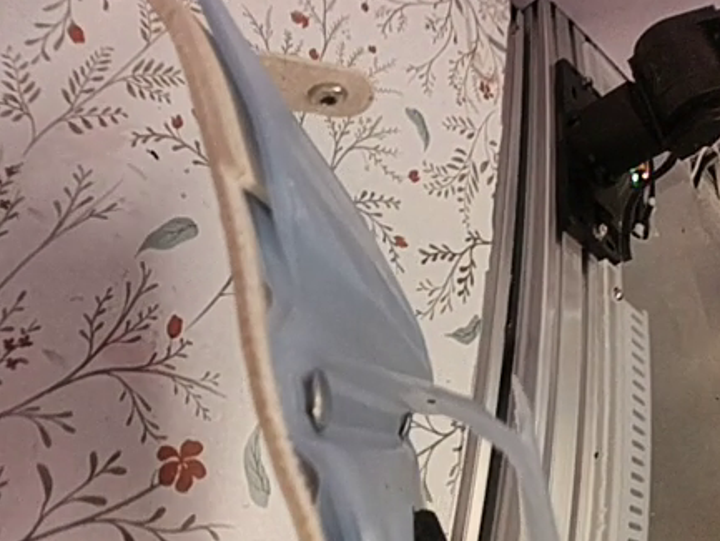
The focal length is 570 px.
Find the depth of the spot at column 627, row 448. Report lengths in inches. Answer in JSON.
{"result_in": 13}

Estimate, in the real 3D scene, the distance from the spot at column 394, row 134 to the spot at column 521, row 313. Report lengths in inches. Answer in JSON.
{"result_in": 5}

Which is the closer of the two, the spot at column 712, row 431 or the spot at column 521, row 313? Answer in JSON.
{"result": "spot at column 521, row 313"}

